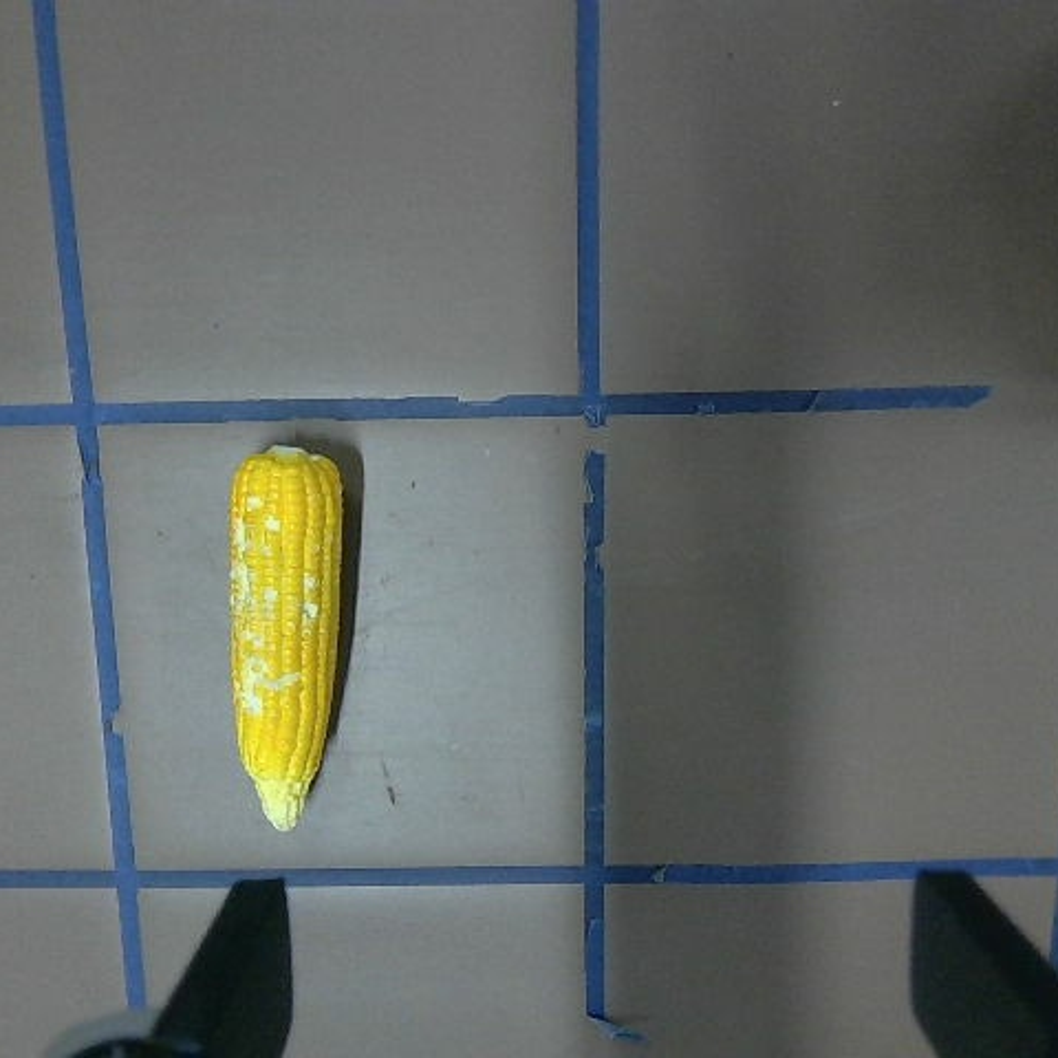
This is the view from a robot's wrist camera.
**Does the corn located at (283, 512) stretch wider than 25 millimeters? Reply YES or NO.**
YES

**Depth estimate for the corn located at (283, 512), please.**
44.2 centimeters

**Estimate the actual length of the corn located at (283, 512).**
18.1 centimeters

